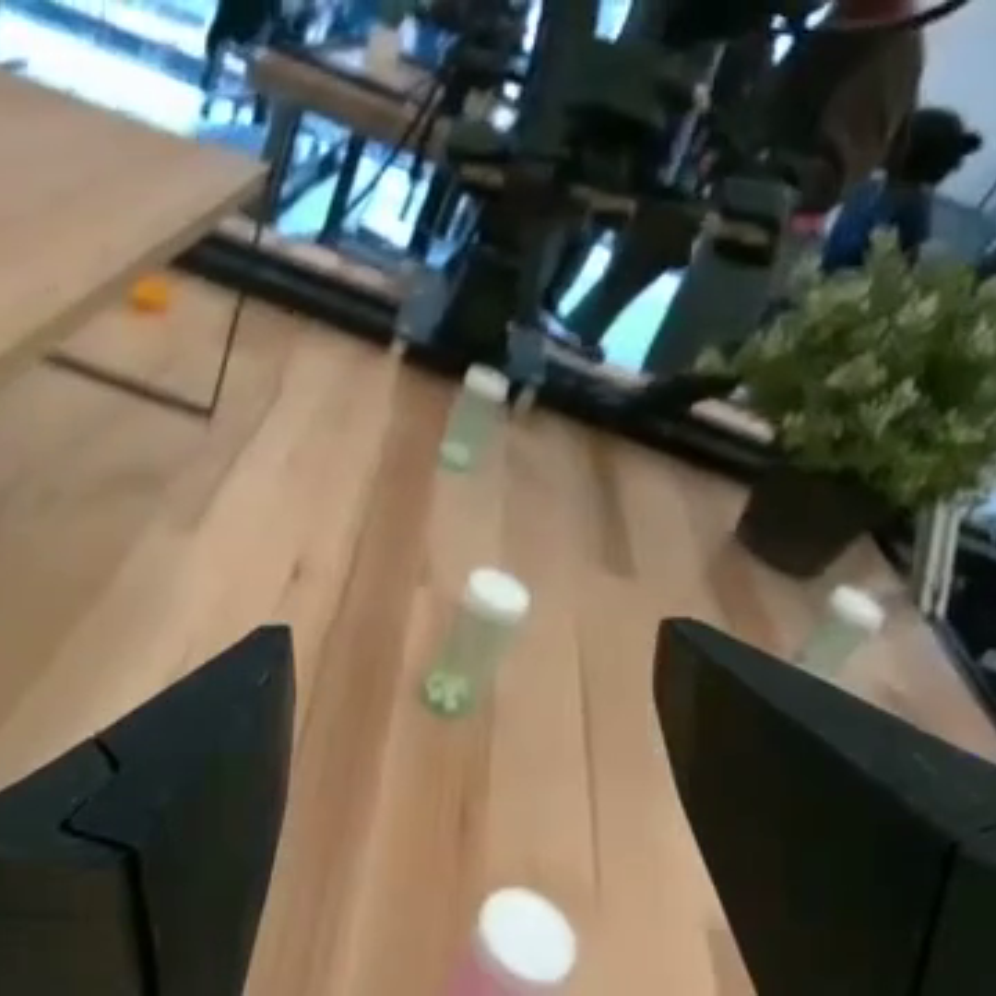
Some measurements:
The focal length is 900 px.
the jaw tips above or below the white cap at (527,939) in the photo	above
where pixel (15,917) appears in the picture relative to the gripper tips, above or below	below
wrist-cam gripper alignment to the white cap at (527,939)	right: 2.5cm / down: 12.9cm
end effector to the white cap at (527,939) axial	8.2cm
